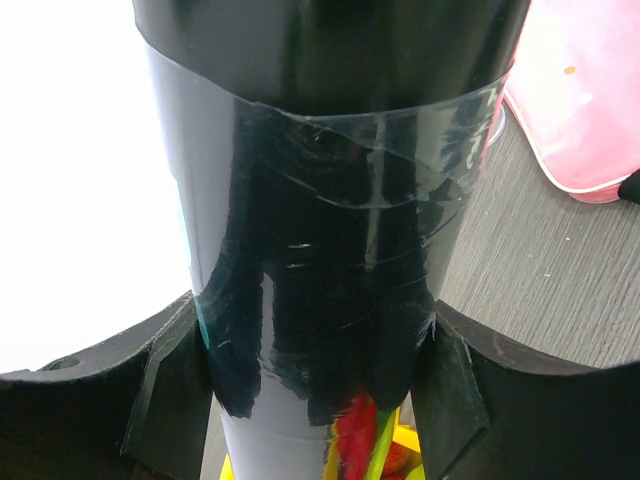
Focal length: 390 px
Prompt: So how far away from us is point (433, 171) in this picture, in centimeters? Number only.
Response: 6.7

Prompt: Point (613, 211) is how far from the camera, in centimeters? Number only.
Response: 30.5

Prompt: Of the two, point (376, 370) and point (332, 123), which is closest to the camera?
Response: point (332, 123)

